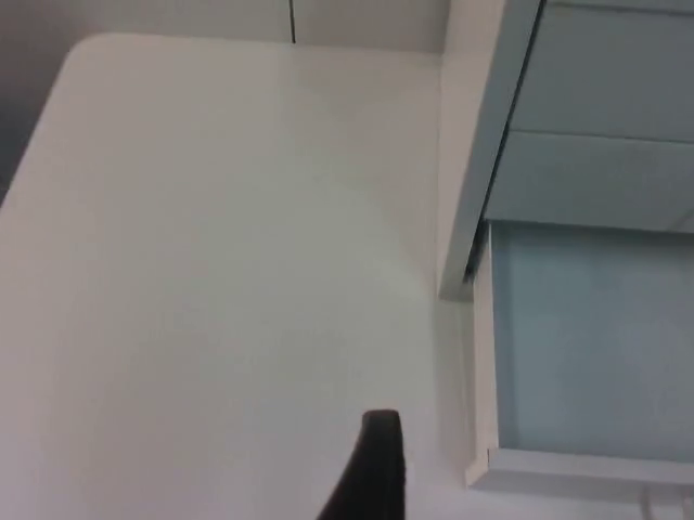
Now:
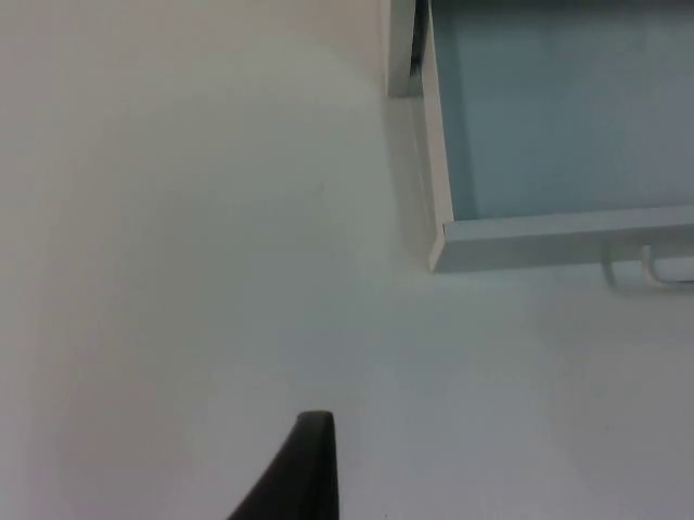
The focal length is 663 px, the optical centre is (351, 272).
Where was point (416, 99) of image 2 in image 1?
[466, 304]
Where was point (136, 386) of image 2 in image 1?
out of view
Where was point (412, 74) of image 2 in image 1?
[465, 281]
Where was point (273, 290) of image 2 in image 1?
[302, 481]
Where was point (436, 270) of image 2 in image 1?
[472, 486]
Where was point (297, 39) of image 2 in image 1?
[359, 231]
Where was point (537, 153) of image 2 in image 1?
[581, 376]
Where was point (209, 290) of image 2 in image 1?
[238, 471]
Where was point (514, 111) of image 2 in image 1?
[561, 331]
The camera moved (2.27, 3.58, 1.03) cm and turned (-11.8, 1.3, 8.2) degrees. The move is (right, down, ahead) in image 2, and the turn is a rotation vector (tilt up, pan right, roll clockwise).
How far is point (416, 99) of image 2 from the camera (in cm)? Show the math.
Match in image 1: (466, 304)
Lens distortion: small
Without the rotation = (466, 304) rotated by (11.8, -1.3, -8.2) degrees = (446, 151)
Parallax in y = 151 - 99 = 52 px
Pixels from centre = 151 - 272 = -121 px
Depth = (focal length × move down - pixels from centre × move ahead) / parallax = (663 × 3.58 - (-121) × 1.03) / 52 = (2373.54 - (-124.63)) / 52 = 2498.17 / 52 = 48.0 cm
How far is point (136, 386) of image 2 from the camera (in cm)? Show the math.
Match in image 1: out of view, so can't triangulate
Depth ≈ 41.3 cm
